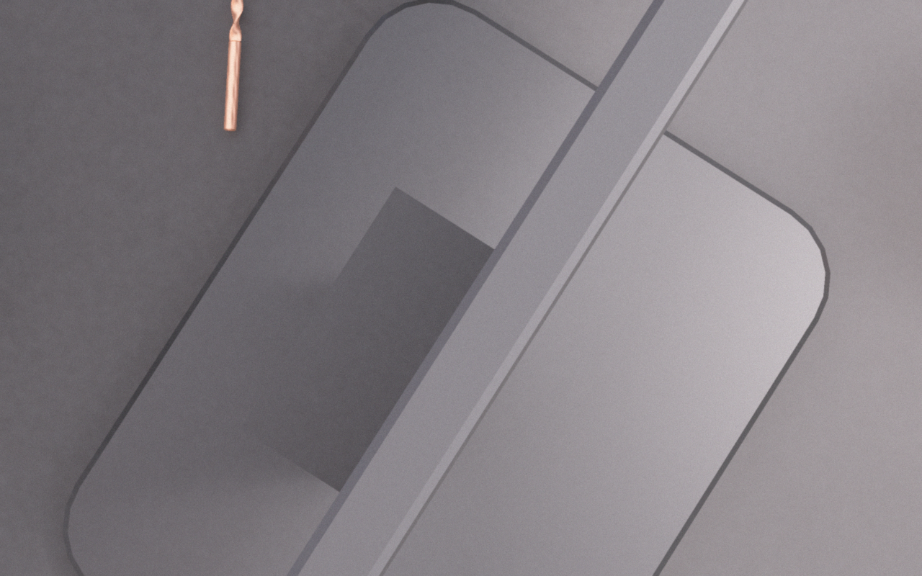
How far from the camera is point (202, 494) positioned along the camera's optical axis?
68.5 cm

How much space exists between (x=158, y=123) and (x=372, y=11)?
7.8 cm

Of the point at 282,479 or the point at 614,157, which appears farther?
the point at 282,479

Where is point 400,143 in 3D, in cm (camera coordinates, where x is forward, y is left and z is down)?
(69.2, 1.9, -4.6)

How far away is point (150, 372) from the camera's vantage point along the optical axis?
688 millimetres

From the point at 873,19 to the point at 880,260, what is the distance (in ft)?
0.255

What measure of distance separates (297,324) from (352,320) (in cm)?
27.2

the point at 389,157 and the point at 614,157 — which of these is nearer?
the point at 614,157

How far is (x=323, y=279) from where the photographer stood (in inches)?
27.12

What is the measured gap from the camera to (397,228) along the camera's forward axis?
1.375 ft

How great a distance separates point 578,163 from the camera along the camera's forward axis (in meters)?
0.226

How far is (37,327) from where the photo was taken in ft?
2.287

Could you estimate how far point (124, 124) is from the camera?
0.701 m

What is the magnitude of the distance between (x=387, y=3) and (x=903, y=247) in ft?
0.602

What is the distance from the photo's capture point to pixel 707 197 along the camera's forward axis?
691 mm

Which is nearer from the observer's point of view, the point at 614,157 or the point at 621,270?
the point at 614,157

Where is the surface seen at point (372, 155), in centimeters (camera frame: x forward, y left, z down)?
(69.1, 2.8, -4.2)

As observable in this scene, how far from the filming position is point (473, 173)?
691 millimetres

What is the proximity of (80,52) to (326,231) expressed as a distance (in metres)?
0.099

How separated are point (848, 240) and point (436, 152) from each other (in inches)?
5.32

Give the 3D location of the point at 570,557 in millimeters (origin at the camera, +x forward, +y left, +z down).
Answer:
(684, -34, 84)
